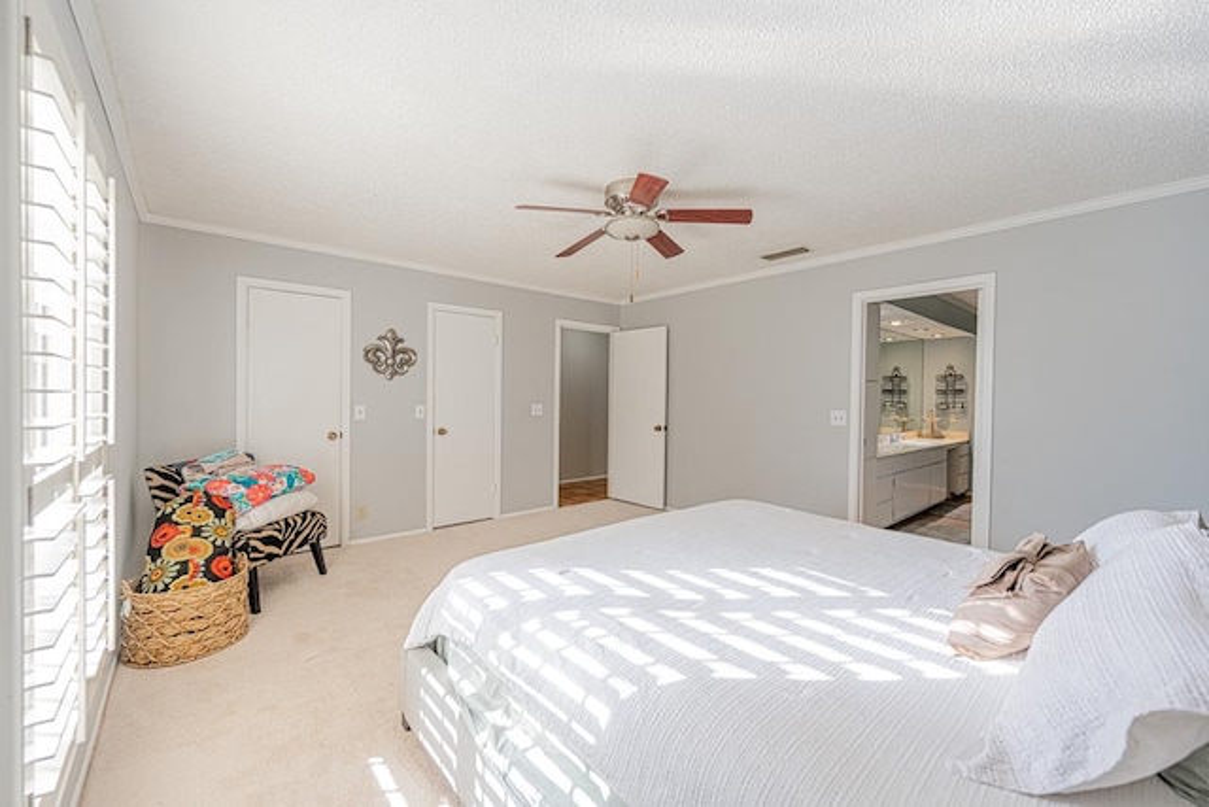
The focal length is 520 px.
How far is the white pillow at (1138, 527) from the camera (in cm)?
149.3
